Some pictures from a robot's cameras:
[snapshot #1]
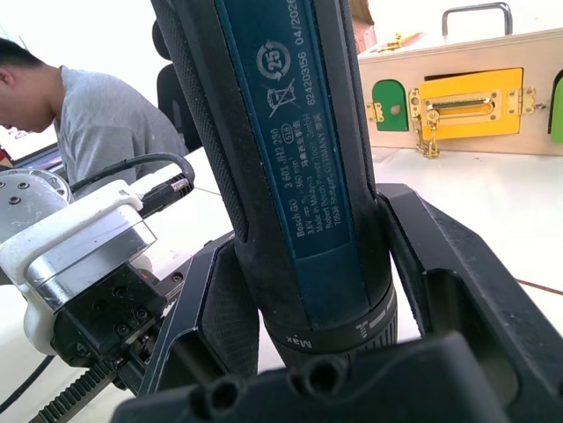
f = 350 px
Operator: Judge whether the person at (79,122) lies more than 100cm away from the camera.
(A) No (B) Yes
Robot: (A)
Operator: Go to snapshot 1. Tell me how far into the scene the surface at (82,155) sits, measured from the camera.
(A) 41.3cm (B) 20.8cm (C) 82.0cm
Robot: (C)
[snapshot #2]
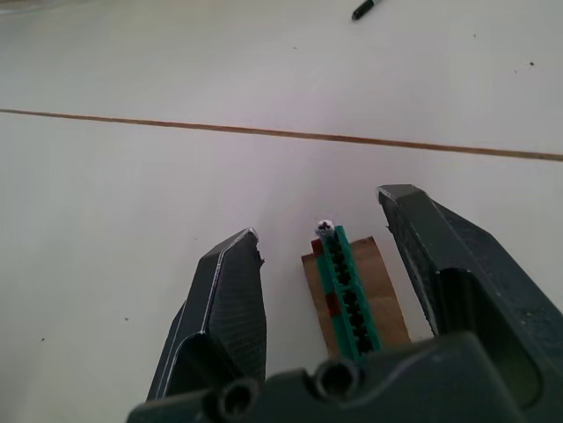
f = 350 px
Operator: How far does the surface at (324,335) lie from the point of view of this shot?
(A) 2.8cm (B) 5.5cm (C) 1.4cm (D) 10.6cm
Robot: (D)
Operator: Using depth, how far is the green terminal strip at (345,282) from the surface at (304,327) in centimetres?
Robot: 2.1cm.
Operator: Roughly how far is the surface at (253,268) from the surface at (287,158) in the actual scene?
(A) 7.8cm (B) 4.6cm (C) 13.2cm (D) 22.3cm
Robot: (A)
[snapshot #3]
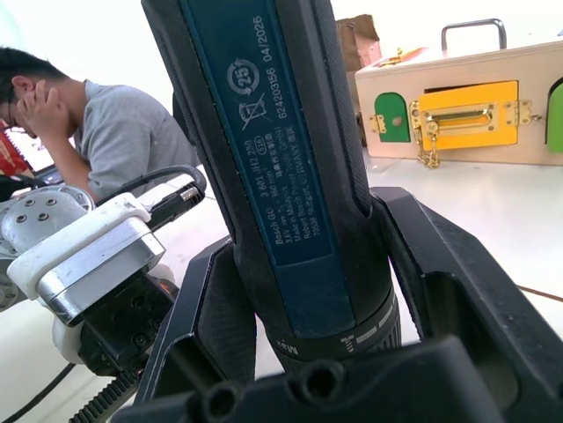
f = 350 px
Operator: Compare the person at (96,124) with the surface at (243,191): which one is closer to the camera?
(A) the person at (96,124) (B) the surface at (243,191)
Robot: (B)
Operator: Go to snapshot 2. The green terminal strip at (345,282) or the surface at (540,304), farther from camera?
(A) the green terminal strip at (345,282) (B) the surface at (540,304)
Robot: (A)
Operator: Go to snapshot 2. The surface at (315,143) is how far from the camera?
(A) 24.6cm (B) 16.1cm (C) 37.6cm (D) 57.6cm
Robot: (B)
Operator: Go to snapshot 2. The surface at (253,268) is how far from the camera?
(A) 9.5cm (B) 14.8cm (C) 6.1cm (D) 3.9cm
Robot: (A)
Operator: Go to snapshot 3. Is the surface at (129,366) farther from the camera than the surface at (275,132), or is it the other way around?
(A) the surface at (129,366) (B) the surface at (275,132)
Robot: (A)
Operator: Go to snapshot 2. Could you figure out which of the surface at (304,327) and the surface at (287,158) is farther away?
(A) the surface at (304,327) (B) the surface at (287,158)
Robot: (B)
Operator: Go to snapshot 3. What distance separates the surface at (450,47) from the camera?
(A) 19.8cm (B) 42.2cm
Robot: (B)
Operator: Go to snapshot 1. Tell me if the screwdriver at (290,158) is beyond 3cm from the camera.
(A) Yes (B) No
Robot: (A)
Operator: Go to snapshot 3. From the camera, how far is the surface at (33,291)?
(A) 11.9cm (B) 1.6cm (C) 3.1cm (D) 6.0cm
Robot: (A)
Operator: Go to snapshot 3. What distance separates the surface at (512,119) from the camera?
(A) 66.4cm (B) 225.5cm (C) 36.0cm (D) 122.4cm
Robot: (C)
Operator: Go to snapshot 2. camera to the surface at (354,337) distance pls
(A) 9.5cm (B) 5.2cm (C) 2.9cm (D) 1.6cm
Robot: (A)
